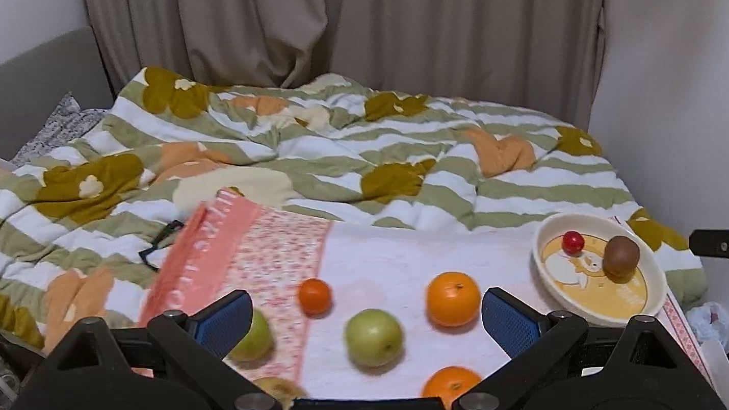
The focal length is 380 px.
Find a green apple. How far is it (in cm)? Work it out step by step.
Position in the image: (373, 336)
Opposite edges: (344, 341), (404, 341)
Apparent size = 404 - 344 = 60 px
Physical size ≈ 5.4 cm
Distance from the camera = focal length × physical size / apparent size = 380 × 5.4 / 60 = 34.2 cm
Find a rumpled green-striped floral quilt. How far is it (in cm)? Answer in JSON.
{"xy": [316, 137], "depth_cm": 102.3}
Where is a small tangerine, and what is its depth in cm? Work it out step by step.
Position in the image: (315, 297)
Opposite edges: (312, 278), (317, 317)
Apparent size = √((317 - 312)² + (317 - 278)²) = 39 px
Physical size ≈ 4.1 cm
Distance from the camera = focal length × physical size / apparent size = 380 × 4.1 / 39 = 39.9 cm
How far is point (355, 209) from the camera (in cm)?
84.0
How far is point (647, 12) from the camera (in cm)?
87.8
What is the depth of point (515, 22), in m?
1.289
